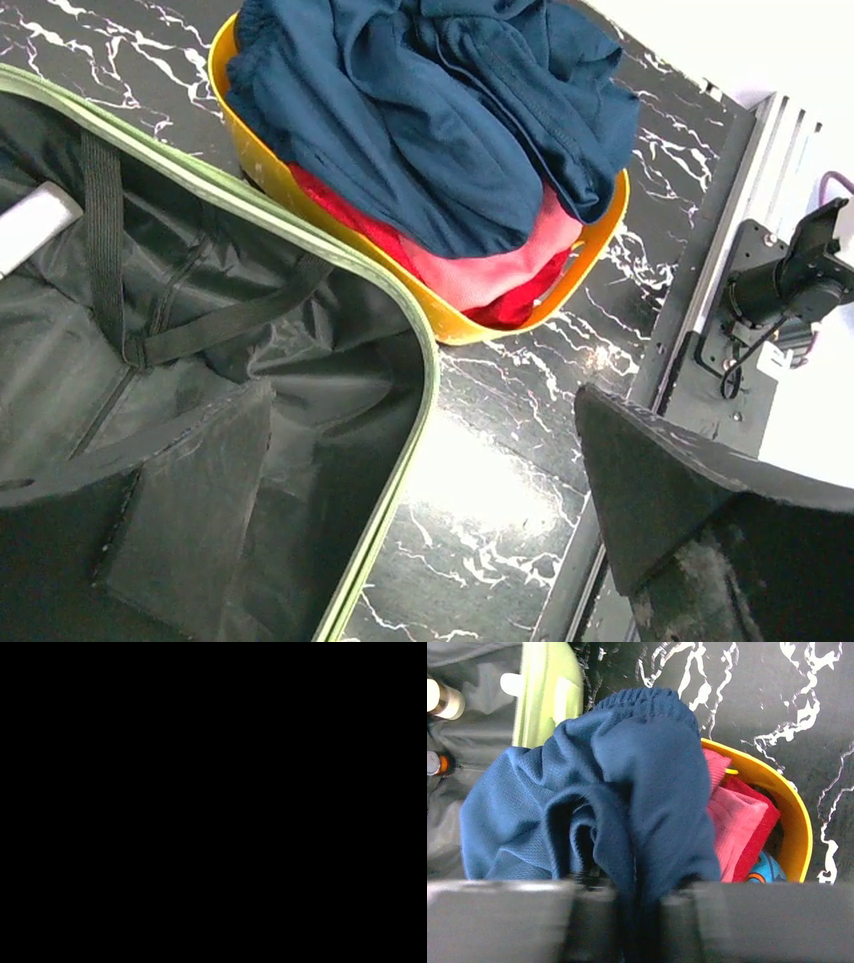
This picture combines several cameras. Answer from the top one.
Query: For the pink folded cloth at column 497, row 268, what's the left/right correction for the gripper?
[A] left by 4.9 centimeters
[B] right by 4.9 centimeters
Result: [B]
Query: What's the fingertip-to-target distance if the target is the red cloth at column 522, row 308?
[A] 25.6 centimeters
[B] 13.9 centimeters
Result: [A]
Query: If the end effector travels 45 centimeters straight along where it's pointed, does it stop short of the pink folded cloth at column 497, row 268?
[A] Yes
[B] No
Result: [B]
